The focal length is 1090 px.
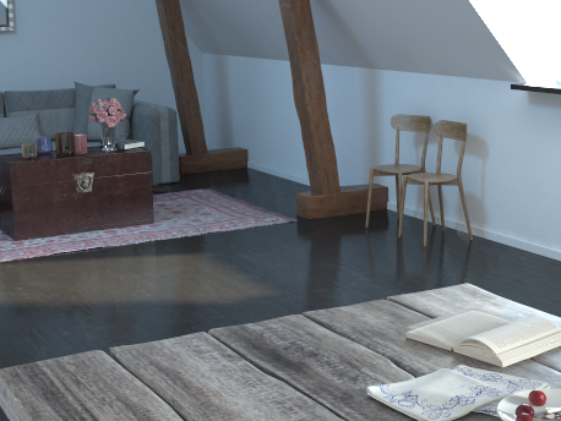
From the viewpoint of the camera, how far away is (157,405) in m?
1.89

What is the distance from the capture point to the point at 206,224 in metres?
7.07

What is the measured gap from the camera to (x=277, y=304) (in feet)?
17.2

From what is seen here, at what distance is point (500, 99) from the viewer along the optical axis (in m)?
6.22

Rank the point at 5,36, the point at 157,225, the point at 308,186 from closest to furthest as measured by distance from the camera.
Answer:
the point at 157,225 < the point at 308,186 < the point at 5,36

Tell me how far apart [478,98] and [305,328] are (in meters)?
4.36

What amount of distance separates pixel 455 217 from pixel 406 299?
14.3ft

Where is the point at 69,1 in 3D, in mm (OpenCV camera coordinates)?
(-1828, -1807, 9348)

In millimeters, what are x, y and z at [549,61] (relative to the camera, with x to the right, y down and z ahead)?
(1504, -833, 6041)

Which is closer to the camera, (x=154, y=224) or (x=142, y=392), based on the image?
(x=142, y=392)

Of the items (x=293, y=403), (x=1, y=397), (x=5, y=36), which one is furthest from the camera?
(x=5, y=36)

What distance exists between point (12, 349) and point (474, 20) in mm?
2975

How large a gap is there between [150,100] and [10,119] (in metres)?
1.66

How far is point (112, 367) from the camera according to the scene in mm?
2091

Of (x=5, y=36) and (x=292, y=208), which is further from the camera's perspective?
(x=5, y=36)

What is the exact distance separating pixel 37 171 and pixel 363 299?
98.5 inches

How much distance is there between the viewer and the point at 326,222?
7.07m

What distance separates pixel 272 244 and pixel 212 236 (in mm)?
447

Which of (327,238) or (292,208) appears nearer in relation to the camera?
(327,238)

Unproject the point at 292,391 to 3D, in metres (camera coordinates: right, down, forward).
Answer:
(0.02, 0.32, 1.95)

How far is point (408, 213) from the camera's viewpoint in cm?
720

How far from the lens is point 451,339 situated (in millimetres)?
2150

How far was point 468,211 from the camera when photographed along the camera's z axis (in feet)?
21.7
